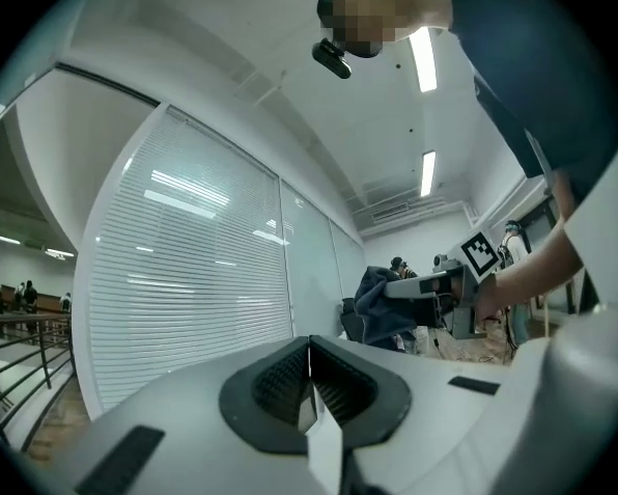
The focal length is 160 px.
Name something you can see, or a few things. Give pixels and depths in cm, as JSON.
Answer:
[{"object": "cloth", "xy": [385, 305], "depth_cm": 22.6}]

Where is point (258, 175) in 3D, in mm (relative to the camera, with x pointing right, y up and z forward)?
(-418, 607, 1221)

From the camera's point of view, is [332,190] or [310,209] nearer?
[310,209]

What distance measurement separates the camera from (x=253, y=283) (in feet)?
2.992

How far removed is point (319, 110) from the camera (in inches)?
71.85

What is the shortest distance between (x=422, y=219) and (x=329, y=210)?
2797 millimetres

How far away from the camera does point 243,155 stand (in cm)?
110.9

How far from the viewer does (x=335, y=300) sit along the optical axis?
6.051 ft

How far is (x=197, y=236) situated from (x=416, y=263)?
4.212 m

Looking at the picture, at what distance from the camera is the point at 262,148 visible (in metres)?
1.332

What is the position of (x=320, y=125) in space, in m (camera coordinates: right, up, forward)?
(0.191, 1.861, 2.045)

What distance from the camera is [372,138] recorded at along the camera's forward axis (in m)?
2.266

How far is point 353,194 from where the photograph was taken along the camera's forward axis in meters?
3.576

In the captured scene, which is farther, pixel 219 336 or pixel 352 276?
pixel 352 276

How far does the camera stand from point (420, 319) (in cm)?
21.1

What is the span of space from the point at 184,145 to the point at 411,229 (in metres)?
4.539

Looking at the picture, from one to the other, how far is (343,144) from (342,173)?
0.659 m

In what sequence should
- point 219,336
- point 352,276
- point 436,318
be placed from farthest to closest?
point 352,276 → point 219,336 → point 436,318
